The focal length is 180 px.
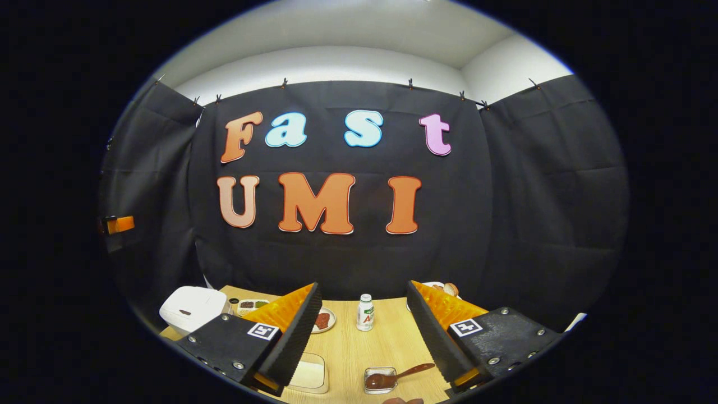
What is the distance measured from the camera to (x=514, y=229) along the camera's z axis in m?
0.688

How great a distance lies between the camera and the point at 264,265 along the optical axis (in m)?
0.821

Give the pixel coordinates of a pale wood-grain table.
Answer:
[387, 339]

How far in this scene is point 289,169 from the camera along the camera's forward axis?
0.789 metres

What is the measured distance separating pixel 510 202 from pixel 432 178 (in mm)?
496

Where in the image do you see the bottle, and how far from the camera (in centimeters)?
(365, 313), 50.3 centimeters

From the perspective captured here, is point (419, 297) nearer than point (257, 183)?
Yes

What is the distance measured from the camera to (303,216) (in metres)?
0.812

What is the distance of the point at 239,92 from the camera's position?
652 mm

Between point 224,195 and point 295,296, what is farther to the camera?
point 224,195

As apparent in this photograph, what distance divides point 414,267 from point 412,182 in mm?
503

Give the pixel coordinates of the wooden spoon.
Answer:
[390,380]

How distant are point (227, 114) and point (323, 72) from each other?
62.7 cm

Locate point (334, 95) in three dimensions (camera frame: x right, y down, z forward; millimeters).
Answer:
(-143, -660, 772)

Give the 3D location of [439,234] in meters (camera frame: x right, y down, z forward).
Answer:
(0.412, 0.171, 0.872)

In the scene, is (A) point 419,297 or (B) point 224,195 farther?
(B) point 224,195

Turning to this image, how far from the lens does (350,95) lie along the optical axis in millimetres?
791

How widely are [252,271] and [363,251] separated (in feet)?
2.154

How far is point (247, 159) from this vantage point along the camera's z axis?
2.477 ft

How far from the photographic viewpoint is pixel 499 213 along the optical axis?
2.656ft
